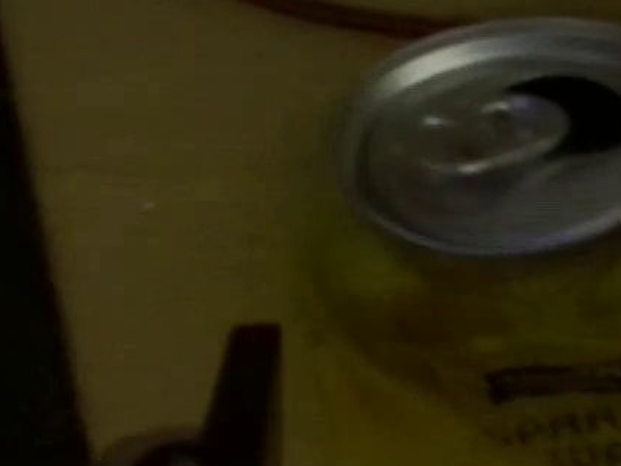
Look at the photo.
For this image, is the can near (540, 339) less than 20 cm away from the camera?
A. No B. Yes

B

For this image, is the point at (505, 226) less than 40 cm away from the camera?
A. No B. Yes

B

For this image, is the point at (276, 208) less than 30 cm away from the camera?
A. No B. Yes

B

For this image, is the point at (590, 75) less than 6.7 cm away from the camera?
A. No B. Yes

A

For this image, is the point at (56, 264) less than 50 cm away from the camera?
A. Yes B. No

A

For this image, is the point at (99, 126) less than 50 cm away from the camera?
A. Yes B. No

A

